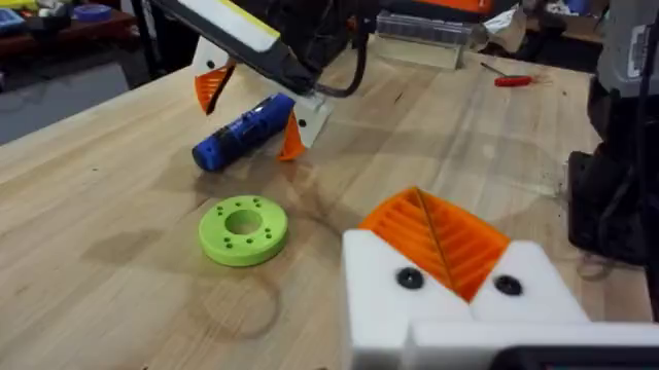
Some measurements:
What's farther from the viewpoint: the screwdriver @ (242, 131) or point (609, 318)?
the screwdriver @ (242, 131)
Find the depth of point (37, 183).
45 centimetres
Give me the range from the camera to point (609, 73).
36 centimetres
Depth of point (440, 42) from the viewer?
77 centimetres
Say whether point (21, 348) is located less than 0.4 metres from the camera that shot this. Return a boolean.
true
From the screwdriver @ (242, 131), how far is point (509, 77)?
55 centimetres
